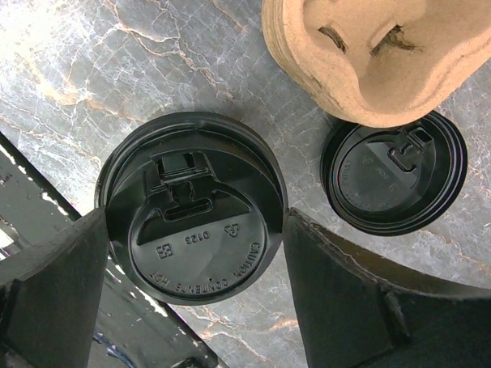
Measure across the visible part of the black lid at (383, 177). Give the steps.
Real size ~ 9.6 cm
Endpoints: (323, 185), (466, 166)
Apparent size = sqrt((466 - 323)**2 + (185 - 166)**2) = 144 px
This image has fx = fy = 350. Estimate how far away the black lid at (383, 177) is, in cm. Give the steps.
Depth = focal length * real size / apparent size = 350 * 9.6 / 144 = 23.3 cm
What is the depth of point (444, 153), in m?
0.24
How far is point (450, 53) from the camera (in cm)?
17.3
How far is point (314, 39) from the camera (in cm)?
16.6
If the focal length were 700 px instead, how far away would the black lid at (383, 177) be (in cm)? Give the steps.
Depth = focal length * real size / apparent size = 700 * 9.6 / 144 = 46.7 cm
